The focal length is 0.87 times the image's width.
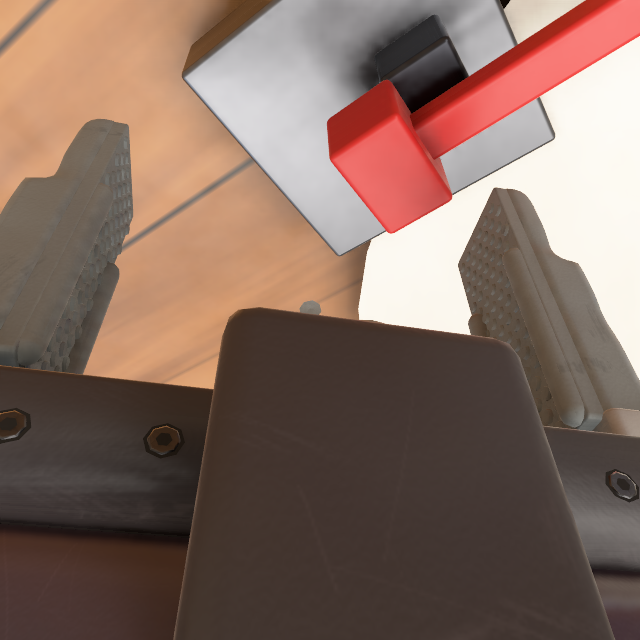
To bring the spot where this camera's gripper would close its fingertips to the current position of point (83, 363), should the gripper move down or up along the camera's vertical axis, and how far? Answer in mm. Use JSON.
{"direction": "down", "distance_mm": 42}

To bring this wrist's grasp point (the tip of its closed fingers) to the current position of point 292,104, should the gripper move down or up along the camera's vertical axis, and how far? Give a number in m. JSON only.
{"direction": "up", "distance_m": 0.044}

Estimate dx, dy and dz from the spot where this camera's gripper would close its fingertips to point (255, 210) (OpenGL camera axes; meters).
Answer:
(-0.028, 0.019, -0.112)

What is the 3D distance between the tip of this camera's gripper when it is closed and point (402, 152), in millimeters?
32

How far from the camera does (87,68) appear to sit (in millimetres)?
218

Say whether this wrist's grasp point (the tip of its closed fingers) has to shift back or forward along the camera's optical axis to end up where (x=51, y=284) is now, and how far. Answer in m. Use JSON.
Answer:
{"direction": "back", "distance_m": 0.058}

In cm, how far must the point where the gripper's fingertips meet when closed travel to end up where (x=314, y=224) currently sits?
8.5

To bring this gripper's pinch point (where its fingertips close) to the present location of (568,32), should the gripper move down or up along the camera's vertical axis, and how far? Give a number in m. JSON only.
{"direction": "up", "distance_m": 0.043}

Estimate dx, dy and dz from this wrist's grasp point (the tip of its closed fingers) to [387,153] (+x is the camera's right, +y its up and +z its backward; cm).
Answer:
(2.2, 1.6, -0.9)

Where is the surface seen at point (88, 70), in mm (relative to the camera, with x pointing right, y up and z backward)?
(-89, 96, -218)

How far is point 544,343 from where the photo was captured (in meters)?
0.11

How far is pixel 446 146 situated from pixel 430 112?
0.038ft

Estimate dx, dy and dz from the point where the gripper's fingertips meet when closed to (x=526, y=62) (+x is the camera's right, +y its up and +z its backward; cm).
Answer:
(5.9, 3.8, 0.0)

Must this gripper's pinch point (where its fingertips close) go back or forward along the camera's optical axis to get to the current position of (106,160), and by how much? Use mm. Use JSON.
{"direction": "back", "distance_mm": 29}

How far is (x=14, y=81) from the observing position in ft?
0.72

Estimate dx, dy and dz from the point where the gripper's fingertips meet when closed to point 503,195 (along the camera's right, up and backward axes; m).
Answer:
(0.051, 0.000, 0.006)

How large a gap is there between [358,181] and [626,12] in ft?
0.27

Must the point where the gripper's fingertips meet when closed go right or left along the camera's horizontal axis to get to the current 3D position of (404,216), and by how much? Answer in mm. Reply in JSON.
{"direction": "right", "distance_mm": 30}

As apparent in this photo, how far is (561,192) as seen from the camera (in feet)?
0.77
